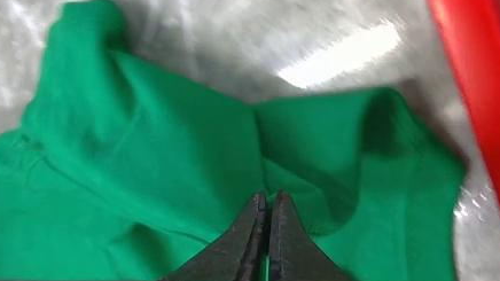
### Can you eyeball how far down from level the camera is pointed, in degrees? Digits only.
54

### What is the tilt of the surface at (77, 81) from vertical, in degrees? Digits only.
80

